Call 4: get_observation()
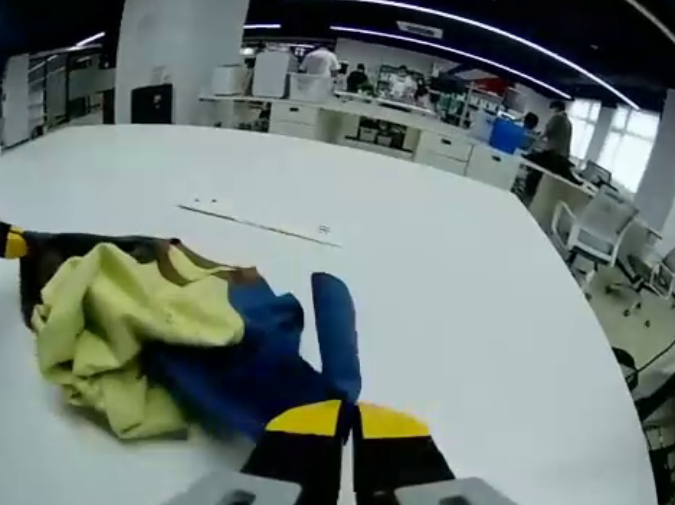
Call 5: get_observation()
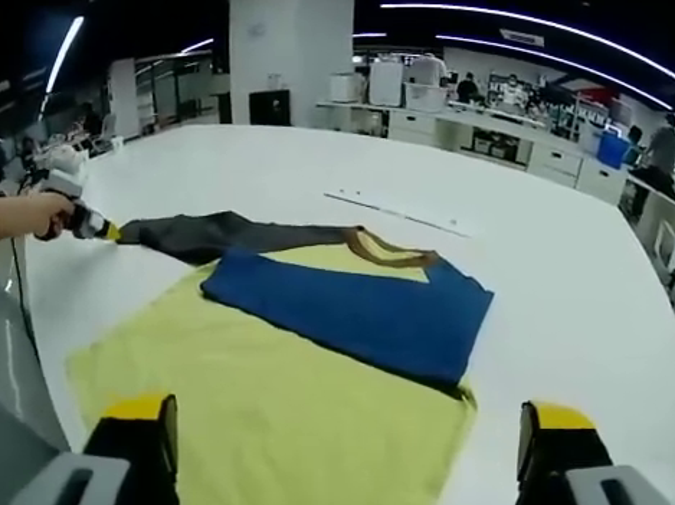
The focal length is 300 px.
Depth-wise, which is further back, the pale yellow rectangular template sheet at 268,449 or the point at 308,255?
The point at 308,255 is further.
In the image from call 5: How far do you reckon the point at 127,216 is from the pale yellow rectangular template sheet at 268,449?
Just about 0.58 meters.
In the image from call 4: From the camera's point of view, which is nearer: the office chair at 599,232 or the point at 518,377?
The point at 518,377 is closer.
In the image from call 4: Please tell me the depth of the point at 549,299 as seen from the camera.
It's about 0.39 meters away.
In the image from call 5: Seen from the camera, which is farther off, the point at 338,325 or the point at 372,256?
Looks like the point at 372,256.
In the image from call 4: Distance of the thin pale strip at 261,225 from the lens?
That's 0.44 meters.
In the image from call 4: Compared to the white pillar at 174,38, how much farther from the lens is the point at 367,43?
3.31 meters behind.
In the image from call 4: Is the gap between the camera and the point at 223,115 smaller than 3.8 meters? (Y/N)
Y
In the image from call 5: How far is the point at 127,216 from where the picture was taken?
Somewhere near 0.54 meters.
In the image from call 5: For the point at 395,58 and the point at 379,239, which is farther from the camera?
That's the point at 395,58.
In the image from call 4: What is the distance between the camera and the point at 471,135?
Somewhere near 2.33 meters.
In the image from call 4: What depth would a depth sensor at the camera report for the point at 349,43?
Close to 5.26 meters.
